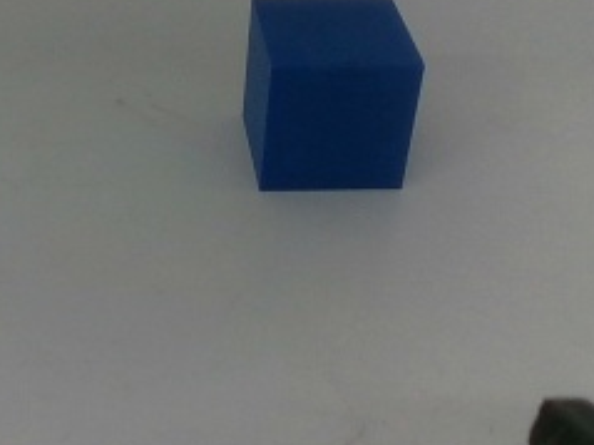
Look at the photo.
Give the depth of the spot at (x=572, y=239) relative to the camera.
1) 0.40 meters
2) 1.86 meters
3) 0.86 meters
1
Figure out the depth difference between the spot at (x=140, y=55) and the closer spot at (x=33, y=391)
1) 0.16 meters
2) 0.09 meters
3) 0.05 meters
1
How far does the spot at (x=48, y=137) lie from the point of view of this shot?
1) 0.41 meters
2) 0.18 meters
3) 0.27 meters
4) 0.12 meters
1
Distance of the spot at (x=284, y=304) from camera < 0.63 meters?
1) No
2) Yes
2
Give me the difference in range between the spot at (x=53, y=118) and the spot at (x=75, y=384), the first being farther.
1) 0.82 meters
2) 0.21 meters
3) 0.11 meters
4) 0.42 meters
3
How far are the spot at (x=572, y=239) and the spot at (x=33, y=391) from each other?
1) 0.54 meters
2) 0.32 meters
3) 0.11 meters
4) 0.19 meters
4
